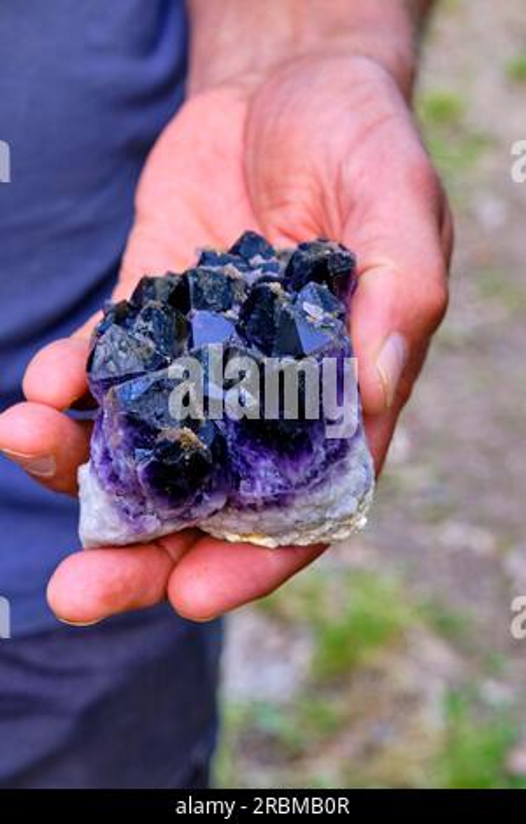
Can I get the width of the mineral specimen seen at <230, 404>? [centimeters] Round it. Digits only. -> 8
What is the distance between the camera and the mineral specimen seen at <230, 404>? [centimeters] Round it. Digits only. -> 47
